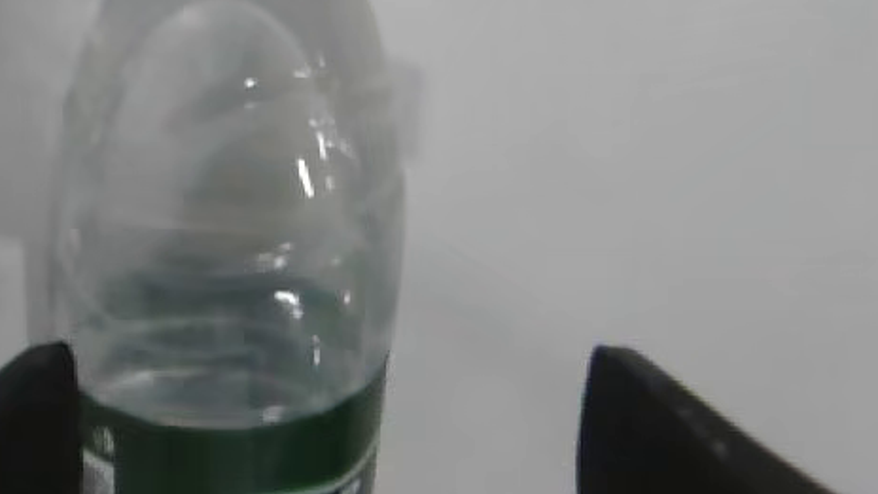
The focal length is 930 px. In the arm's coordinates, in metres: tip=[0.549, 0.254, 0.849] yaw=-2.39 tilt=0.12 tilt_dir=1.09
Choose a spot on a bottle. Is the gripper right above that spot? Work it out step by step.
Bottle: pixel (231, 184)
Spot straight below the gripper: (362, 203)
Offset right in the picture ≈ -0.026 m
Offset up in the picture ≈ 0.003 m
Picture right, in the arm's axes = (cos(yaw), sin(yaw)) = (cos(-2.39), sin(-2.39)) = (-0.731, -0.683)
Picture up, in the arm's axes = (-sin(yaw), cos(yaw)) = (0.683, -0.731)
Move = offset right × picture right + offset up × picture up = -0.026 × (-0.731, -0.683) + 0.003 × (0.683, -0.731) = (0.021, 0.016) m
New position = tip + move = (0.549, 0.254) + (0.021, 0.016) = (0.570, 0.270) m
Length of the move = √(0.021² + 0.016²) = 0.026 m
Lined up (within 0.02 m)? 0.026 ≥ 0.02, so no
